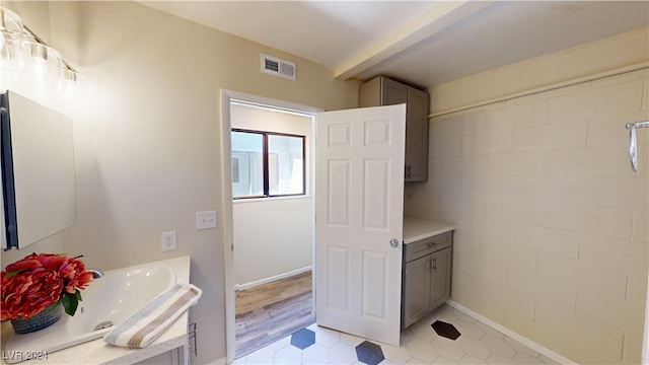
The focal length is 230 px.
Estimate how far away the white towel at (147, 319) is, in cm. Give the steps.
Edges: (117, 346), (197, 287)
Physical span ≈ 36.7 cm
Apparent span = √((197 - 117)² + (346 - 287)²) = 99 px
Depth = focal length × physical span / apparent span = 230 × 36.7 / 99 = 85.3 cm
